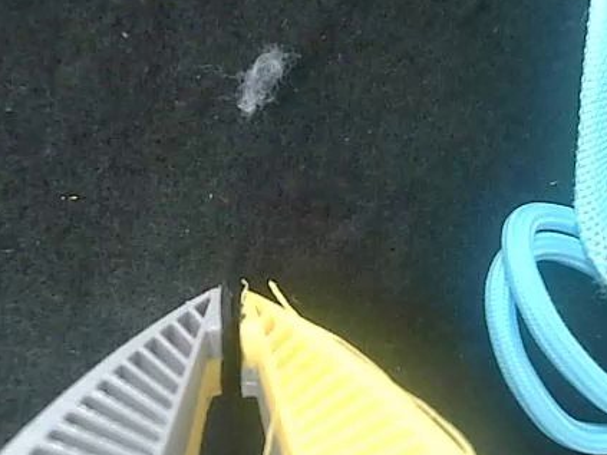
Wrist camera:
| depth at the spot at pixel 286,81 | 0.149 m |
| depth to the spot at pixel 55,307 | 0.143 m |
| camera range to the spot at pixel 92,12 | 0.148 m |
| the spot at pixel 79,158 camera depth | 0.146 m |
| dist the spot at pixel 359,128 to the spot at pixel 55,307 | 0.079 m |
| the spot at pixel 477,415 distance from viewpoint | 0.147 m |
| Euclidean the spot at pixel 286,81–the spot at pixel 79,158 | 0.050 m |
